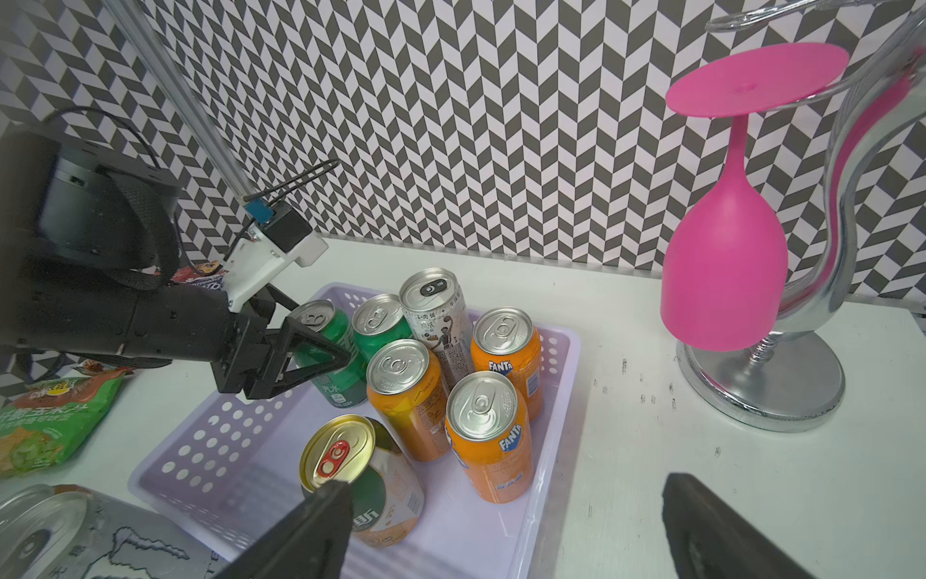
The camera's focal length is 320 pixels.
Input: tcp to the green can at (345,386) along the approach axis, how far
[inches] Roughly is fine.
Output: 9 in along the approach axis.
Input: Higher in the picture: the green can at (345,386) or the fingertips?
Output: In the picture, the green can at (345,386) appears higher than the fingertips.
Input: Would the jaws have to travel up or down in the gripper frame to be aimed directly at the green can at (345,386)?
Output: You'd move down.
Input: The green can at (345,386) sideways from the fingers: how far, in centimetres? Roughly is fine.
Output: 16 cm left, more or less.
